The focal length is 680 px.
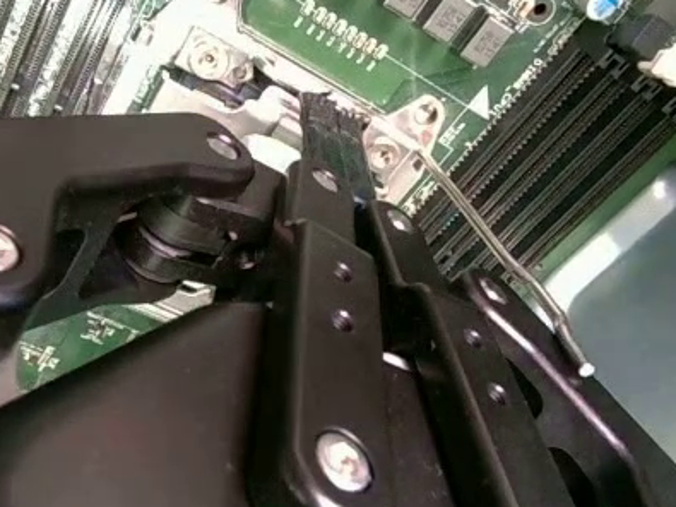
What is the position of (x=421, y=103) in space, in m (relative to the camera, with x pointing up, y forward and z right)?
(0.035, 0.163, 0.019)

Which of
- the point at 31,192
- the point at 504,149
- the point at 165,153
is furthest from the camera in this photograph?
the point at 504,149

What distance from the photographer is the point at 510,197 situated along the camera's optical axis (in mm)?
181

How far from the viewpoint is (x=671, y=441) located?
15.8 centimetres

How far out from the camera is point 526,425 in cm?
9.1

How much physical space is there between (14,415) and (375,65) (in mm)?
119

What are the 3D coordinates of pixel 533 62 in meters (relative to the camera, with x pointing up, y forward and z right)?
(0.044, 0.161, 0.044)

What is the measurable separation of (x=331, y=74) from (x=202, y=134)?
50 millimetres

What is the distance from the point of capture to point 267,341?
0.086 m

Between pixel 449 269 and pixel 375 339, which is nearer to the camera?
pixel 375 339

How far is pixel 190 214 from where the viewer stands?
4.39 inches

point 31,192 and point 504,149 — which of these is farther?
point 504,149

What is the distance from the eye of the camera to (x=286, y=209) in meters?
0.116

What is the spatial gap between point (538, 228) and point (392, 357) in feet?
0.325

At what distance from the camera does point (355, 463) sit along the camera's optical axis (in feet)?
0.226

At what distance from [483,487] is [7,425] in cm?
5.2

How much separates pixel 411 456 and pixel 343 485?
0.021 m

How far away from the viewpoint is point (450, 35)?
147 millimetres

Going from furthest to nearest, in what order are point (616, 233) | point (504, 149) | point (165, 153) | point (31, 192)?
point (616, 233) > point (504, 149) > point (165, 153) > point (31, 192)

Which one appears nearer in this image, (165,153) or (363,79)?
(165,153)

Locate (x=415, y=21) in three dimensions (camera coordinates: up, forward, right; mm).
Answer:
(50, 148, 16)

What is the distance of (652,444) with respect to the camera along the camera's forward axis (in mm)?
113

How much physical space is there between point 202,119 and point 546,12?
0.269 ft
